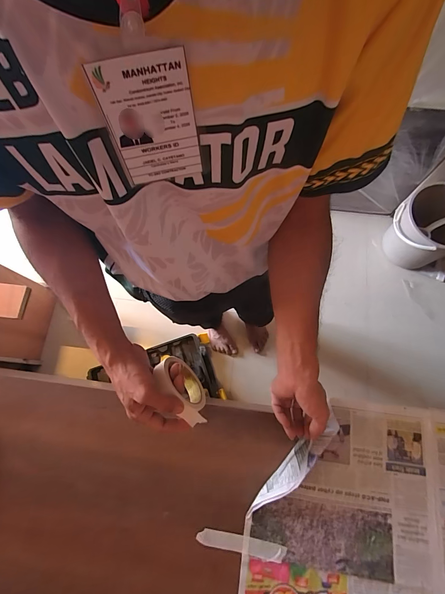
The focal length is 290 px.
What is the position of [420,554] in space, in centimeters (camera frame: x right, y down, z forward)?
(32.8, 42.7, 48.5)

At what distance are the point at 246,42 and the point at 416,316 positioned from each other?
5.075ft

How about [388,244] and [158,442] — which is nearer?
[158,442]

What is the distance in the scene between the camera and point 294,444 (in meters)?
0.522

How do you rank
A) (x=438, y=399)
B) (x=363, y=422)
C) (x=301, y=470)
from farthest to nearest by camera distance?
1. (x=438, y=399)
2. (x=363, y=422)
3. (x=301, y=470)

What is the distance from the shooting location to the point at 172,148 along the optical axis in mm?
214

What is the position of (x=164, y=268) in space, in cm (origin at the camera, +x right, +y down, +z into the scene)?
(-6.8, -3.4, 34.4)

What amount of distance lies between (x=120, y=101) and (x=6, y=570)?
0.745m

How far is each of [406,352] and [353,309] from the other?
0.974 ft

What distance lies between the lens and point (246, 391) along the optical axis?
1.323 meters

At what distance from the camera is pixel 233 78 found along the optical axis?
0.592 ft

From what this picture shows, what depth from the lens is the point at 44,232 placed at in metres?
0.380

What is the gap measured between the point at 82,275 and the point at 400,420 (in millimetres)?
603

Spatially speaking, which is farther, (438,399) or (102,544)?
(438,399)

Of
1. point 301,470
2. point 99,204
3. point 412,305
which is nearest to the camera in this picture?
point 99,204

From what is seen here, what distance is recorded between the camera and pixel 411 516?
0.500m

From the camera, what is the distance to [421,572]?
0.478m

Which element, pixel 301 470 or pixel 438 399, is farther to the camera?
pixel 438 399

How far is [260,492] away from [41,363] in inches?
49.55

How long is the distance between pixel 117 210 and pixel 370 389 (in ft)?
4.549

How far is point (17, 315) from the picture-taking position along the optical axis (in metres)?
0.844

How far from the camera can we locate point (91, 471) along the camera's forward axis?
0.550m

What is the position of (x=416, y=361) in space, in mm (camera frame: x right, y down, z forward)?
(880, 292, 1322)
